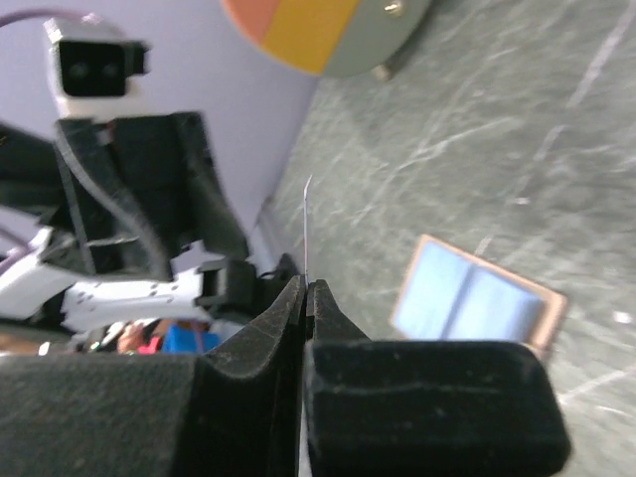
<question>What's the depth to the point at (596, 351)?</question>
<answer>0.250 meters</answer>
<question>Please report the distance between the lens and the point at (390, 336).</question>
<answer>0.423 meters</answer>
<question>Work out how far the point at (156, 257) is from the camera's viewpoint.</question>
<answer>0.205 meters</answer>
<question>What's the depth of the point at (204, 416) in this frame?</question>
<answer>0.035 meters</answer>
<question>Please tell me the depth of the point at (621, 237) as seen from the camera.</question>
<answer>0.250 meters</answer>
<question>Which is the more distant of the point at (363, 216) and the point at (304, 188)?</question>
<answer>the point at (304, 188)</answer>
